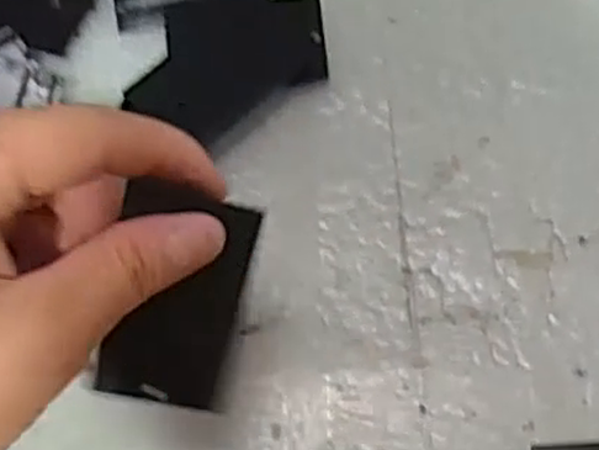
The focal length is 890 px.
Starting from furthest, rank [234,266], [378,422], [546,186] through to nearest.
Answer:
[546,186]
[378,422]
[234,266]

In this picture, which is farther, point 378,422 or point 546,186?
point 546,186

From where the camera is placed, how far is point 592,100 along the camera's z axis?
1.033 feet

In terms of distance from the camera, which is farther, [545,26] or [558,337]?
[545,26]

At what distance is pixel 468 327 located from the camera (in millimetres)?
284

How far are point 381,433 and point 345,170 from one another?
90mm

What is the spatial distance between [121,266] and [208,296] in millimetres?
38

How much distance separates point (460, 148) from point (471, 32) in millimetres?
45

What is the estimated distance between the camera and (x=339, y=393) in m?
0.277

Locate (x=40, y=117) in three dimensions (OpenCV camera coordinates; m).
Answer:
(-0.055, -0.023, 0.193)

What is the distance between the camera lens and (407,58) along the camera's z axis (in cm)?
32.1

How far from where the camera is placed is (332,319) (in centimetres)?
28.6

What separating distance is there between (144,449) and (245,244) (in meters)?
0.081

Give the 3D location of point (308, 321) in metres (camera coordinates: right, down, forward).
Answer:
(0.003, 0.031, 0.286)

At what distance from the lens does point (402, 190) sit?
0.303 m

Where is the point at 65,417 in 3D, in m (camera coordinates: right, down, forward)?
(-0.074, 0.060, 0.274)

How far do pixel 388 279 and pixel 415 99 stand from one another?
0.217 feet

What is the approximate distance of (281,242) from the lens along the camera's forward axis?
29.6 cm

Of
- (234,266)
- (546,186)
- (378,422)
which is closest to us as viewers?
(234,266)

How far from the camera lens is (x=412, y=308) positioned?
0.941 ft

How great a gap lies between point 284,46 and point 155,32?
0.047 metres

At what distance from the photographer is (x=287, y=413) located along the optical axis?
275 millimetres

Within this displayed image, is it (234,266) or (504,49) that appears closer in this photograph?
(234,266)
